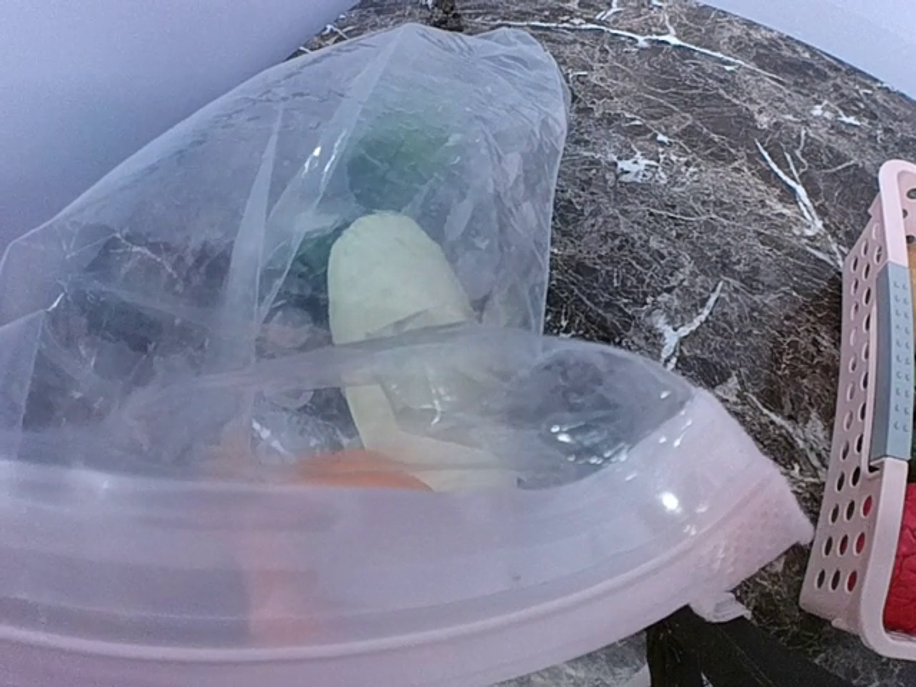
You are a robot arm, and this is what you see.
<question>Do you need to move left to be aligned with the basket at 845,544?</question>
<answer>Nope.</answer>
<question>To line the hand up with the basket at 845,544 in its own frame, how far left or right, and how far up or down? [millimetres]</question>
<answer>Right by 162 mm / down by 47 mm.</answer>
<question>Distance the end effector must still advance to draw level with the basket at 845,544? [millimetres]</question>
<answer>Roughly 31 mm.</answer>
